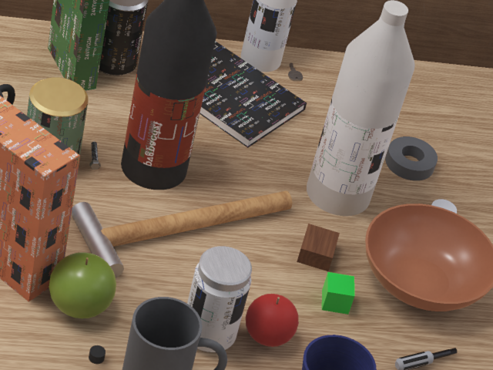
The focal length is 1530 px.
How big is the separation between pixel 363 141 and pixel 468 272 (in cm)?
21.9

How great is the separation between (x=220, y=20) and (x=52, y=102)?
1.814 ft

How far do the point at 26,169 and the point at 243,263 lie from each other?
10.61 inches

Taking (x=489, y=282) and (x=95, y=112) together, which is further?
(x=95, y=112)

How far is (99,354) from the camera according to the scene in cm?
175.7

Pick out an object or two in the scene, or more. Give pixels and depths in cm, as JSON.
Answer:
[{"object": "hammer", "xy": [168, 223], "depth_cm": 191.6}, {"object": "bowl", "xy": [430, 257], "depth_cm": 198.8}]

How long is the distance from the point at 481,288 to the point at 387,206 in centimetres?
19.0

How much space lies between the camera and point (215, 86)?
2.146 m

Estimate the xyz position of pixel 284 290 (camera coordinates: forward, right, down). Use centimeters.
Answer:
(190.2, 4.7, 13.2)

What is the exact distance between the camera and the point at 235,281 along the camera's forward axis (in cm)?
172.8

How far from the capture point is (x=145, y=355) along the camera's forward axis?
168.1cm

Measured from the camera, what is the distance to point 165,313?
173.7cm

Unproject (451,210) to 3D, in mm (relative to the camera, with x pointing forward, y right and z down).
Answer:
(2036, 273, 33)

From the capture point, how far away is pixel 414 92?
7.363 ft

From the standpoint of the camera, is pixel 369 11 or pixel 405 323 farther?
pixel 369 11

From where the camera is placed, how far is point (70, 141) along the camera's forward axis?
6.359 feet

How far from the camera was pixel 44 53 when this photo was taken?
2151 millimetres

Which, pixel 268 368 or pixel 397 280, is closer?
pixel 268 368
